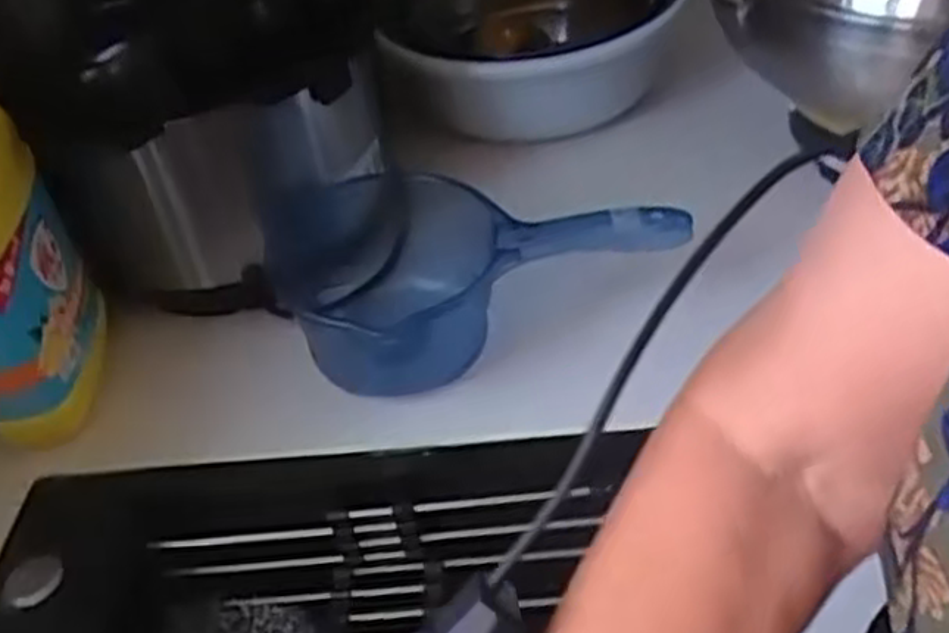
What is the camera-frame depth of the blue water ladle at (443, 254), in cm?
70.1
